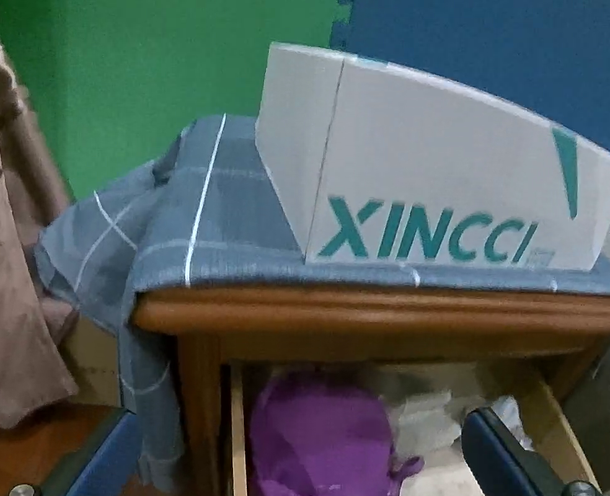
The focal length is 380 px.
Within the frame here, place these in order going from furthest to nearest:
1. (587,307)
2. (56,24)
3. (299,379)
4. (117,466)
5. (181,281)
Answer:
(56,24)
(299,379)
(587,307)
(181,281)
(117,466)

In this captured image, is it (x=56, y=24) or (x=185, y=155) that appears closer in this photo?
(x=185, y=155)

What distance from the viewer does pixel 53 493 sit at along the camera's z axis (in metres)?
0.058

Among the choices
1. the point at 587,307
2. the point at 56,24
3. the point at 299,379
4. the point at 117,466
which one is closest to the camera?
the point at 117,466

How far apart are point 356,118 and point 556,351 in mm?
314

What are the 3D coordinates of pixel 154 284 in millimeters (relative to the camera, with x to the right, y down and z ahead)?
(-75, 17, 181)

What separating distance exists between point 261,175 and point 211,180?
0.047 meters

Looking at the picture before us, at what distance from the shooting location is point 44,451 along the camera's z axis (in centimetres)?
48.2

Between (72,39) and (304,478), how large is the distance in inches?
27.54

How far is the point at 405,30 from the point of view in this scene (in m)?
0.516

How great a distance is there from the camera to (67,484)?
0.062 metres

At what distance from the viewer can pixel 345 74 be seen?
164mm

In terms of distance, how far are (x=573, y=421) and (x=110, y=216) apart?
745mm

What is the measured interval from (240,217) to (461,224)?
14.3 cm

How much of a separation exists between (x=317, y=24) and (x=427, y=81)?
43.6 centimetres

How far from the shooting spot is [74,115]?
0.538 m

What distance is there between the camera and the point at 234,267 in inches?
7.66

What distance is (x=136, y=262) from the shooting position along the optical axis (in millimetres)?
209

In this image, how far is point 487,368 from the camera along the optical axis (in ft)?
1.544

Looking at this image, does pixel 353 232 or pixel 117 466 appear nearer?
pixel 117 466

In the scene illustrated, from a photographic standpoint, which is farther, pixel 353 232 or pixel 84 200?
pixel 84 200

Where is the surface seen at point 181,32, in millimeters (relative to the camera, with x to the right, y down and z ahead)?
(-186, -341, 505)

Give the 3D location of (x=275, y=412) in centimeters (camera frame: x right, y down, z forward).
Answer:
(-2.5, 13.6, 29.6)
